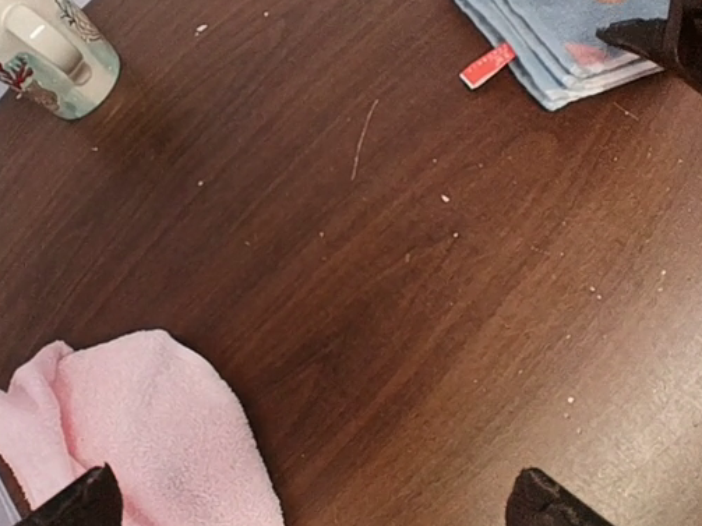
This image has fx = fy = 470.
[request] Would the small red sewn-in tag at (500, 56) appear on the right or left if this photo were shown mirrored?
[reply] left
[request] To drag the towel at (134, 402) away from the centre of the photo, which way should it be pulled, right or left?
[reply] left
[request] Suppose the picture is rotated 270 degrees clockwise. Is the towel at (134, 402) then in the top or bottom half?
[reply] bottom
